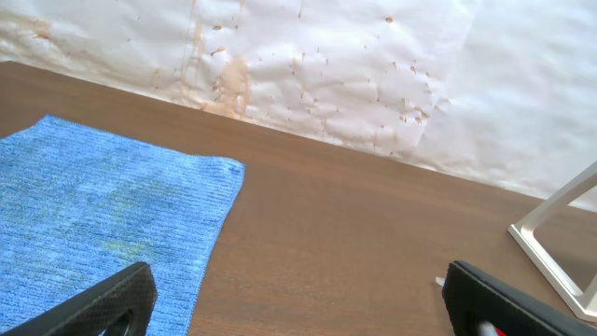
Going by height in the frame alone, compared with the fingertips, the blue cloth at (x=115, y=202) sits higher.
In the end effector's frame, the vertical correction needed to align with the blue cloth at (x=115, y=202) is 104 mm down.
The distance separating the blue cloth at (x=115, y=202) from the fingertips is 300 mm.
